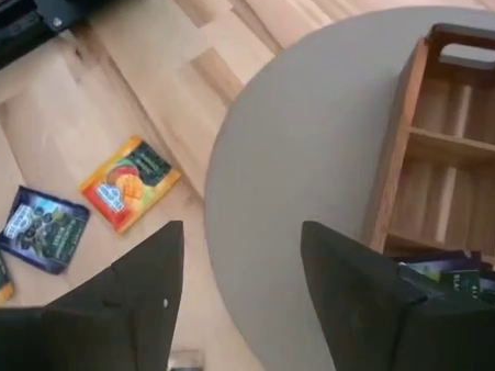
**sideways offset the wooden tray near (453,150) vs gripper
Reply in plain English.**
For the wooden tray near (453,150): 6.5 inches right.

